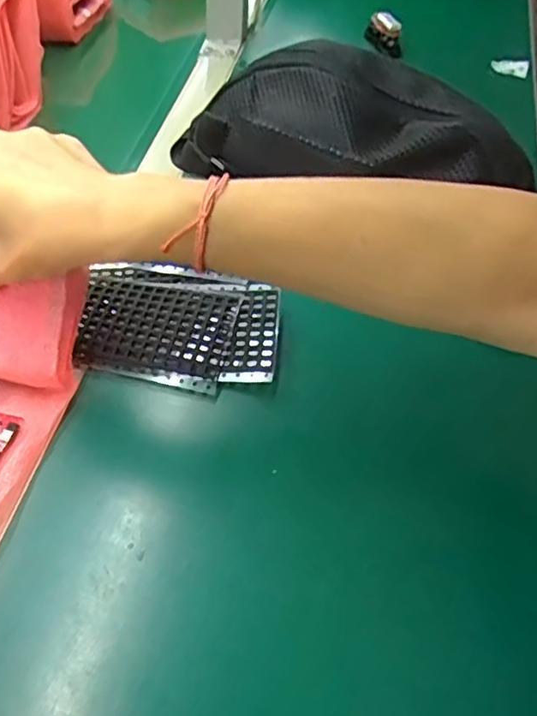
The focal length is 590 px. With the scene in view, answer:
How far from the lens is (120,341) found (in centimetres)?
39.0

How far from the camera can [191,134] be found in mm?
536

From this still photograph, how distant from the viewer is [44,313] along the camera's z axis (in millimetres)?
344

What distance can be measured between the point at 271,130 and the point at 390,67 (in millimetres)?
99

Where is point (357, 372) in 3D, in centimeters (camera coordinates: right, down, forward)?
(5.9, 1.3, 43.1)

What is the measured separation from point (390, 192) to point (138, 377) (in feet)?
0.61

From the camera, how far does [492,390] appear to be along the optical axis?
1.348 ft

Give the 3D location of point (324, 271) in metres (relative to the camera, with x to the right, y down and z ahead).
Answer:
(0.025, -0.040, 0.302)

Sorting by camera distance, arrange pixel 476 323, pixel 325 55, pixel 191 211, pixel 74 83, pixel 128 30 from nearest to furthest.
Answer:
pixel 191 211 → pixel 476 323 → pixel 325 55 → pixel 74 83 → pixel 128 30

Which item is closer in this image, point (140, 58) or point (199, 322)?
point (199, 322)

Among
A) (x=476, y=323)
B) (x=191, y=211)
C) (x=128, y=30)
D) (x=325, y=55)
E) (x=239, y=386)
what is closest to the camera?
(x=191, y=211)

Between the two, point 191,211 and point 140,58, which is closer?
point 191,211

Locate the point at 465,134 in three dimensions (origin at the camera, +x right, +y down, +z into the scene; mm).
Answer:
(134, -153, 469)

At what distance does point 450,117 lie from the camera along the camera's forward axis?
0.48 metres

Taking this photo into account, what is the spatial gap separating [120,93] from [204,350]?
67.5 cm

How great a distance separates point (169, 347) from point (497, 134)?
29.2cm

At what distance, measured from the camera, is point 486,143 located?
0.48 metres

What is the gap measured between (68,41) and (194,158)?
0.944 feet

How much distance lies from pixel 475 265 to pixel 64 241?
0.19 metres

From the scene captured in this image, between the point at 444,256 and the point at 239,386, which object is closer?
the point at 444,256

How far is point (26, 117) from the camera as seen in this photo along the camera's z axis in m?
0.58

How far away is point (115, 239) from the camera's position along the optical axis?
0.28 meters

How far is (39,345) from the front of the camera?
0.35 m
